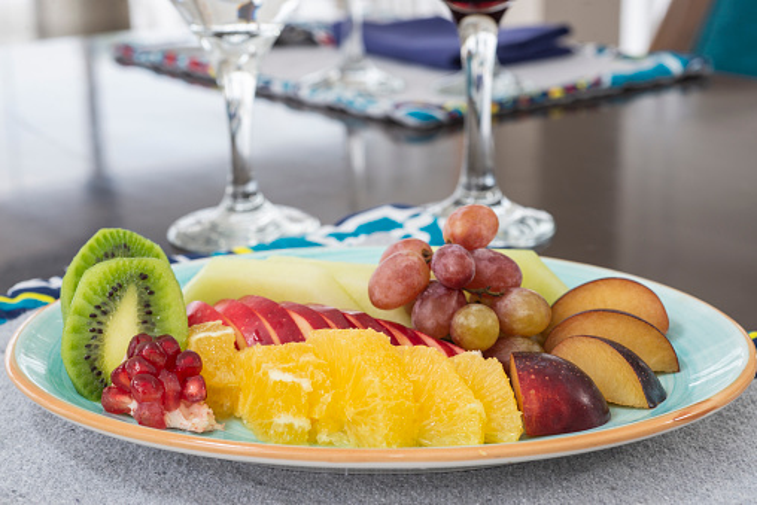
Q1. The sliced orange segment at column 364, row 391 — how wide is it in reality? Answer in a sentence.
A1. In reality, the sliced orange segment at column 364, row 391 is 4.0cm wide.

Q2. How wide do my fingers need to spread to hold the sliced kiwi at column 118, row 318? Answer in a sentence.
A2. The true width of the sliced kiwi at column 118, row 318 is 4.4cm.

Q3. Which has the lower depth value, the sliced kiwi at column 118, row 318 or the blue napkin at column 447, row 40? Answer in a sentence.
A3. When the sliced kiwi at column 118, row 318 and the blue napkin at column 447, row 40 are compared by distance to the camera, the closer is the sliced kiwi.

Q4. What's the overall length of the blue and white placemat at column 426, row 81? Answer in a sentence.
A4. Lengthwise, the blue and white placemat at column 426, row 81 comes in at around 44.7cm.

Q5. Estimate depth: the sliced orange segment at column 364, row 391. Answer in a sentence.
A5. The sliced orange segment at column 364, row 391 appears at a camera distance of 48.5cm.

Q6. Quick one: depth of the blue and white placemat at column 426, row 81? Answer in a sentence.
A6. In camera coordinates, the blue and white placemat at column 426, row 81 has a depth of 113.3cm.

